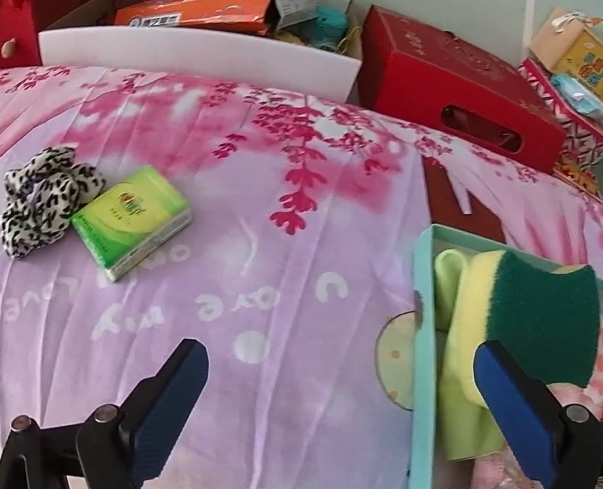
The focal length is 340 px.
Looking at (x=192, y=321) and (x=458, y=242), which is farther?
(x=458, y=242)

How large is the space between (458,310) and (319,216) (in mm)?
114

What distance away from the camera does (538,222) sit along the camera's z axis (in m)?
0.291

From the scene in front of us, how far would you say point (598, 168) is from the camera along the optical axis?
73.5 cm

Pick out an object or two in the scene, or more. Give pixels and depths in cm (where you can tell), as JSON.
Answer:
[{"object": "leopard scrunchie", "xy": [42, 199]}, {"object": "yellow-green cloth", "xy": [456, 398], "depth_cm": 14.7}, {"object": "pink bedsheet", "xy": [230, 267], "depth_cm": 19.9}, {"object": "red box", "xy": [456, 91], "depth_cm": 37.9}, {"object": "green-and-yellow sponge", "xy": [543, 316], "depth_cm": 13.2}, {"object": "teal-rimmed tray", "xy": [420, 365], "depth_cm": 17.4}]

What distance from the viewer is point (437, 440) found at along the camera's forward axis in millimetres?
146

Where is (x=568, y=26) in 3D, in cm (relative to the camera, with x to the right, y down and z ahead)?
(47.9, -41.6, 37.9)

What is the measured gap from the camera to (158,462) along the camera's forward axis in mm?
70

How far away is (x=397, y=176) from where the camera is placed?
0.278 m

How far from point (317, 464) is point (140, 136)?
258mm

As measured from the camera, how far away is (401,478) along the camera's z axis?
0.144 m

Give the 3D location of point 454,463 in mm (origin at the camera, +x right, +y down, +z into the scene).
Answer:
(84, 127, 150)

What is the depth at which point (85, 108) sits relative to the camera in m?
0.246

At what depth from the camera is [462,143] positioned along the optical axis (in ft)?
1.121

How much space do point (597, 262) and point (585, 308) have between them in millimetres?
232

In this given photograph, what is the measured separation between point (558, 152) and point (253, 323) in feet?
1.785

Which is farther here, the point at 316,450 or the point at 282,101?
the point at 282,101

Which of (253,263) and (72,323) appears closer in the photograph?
(72,323)
